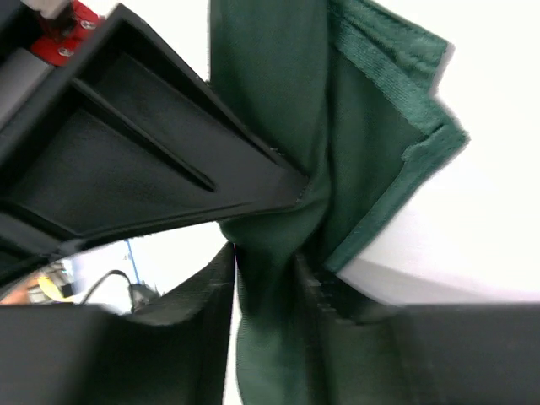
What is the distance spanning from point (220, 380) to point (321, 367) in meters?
0.038

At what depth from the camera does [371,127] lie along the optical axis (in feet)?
0.363

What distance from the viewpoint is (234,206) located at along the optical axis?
0.108 m

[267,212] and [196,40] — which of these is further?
[196,40]

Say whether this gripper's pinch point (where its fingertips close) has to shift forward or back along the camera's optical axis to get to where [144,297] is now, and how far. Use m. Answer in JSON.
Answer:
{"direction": "forward", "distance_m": 0.170}

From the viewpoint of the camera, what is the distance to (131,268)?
14.13 inches

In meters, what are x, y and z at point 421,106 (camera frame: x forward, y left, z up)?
(0.096, -0.045, 0.028)

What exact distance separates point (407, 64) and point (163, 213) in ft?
0.281

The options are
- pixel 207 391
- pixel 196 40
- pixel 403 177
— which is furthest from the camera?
pixel 196 40

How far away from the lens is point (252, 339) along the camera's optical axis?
14.3 cm

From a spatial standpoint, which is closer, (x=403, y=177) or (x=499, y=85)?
(x=499, y=85)

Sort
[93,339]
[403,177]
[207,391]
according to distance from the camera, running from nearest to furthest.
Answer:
[93,339], [207,391], [403,177]

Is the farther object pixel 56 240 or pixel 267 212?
pixel 267 212

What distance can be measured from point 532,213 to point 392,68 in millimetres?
56

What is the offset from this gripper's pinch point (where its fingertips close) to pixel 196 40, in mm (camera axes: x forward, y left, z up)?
(24, 36, 107)

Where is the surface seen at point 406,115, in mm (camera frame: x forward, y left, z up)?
(100, -42, 27)

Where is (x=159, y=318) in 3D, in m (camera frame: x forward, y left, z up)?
(0.070, 0.023, -0.025)

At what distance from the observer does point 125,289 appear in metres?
0.386

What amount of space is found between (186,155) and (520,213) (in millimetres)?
95

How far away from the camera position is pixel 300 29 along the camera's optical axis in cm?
10.8

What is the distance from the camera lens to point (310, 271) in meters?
0.109

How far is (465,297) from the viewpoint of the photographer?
0.102m

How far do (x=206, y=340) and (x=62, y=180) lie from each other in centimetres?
5.7

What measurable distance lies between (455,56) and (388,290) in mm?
80

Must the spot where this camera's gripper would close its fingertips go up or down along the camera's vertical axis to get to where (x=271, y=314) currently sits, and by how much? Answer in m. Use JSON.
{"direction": "down", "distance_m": 0.025}

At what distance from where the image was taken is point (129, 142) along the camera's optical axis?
0.096m

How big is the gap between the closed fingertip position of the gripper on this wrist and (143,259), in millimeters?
215
